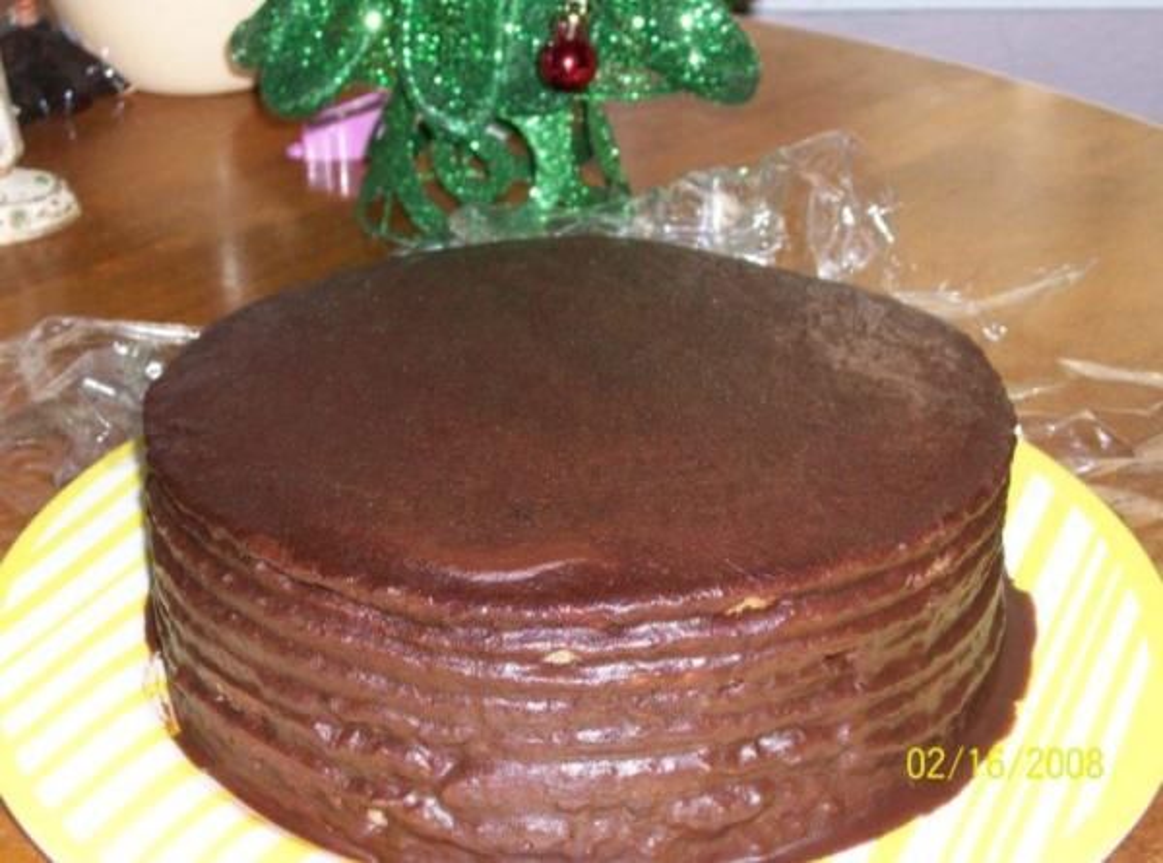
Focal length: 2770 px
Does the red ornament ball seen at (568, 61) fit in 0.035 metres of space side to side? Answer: Yes
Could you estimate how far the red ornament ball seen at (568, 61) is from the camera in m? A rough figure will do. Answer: 1.03
